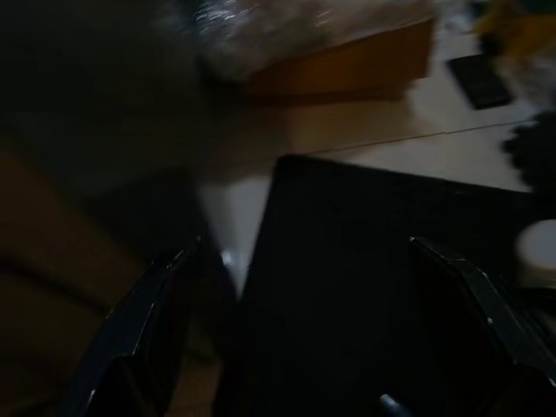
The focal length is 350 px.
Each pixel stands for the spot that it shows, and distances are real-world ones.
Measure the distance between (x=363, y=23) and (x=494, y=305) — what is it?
0.79 m

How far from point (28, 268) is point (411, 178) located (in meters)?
0.91

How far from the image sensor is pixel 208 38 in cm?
67.1

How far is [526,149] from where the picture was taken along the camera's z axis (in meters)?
0.94

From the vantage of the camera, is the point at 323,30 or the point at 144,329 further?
the point at 323,30

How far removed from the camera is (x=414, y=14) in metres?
0.76

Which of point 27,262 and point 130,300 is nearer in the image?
point 130,300

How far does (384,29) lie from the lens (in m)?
0.76

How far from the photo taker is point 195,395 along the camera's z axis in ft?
2.27

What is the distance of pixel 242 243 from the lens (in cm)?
85.0

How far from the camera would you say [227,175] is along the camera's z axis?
937mm

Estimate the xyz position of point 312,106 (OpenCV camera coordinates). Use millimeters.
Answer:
(103, -314, 1048)

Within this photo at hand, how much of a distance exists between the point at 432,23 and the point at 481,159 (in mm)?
401

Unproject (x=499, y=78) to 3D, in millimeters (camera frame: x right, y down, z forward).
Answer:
(704, -420, 1091)

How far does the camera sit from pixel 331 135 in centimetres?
99.8

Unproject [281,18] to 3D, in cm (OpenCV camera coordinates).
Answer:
(0.6, -38.2, 68.6)

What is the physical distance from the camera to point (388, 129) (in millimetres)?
1014

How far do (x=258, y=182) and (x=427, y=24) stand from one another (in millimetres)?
553

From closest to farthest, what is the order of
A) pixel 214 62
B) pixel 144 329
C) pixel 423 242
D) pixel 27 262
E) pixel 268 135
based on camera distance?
pixel 144 329 → pixel 423 242 → pixel 27 262 → pixel 214 62 → pixel 268 135

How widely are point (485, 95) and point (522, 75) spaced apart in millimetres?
150

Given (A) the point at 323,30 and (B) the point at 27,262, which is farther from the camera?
(A) the point at 323,30

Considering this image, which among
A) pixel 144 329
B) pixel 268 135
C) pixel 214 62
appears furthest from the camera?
pixel 268 135

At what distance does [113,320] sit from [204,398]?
71.9 centimetres
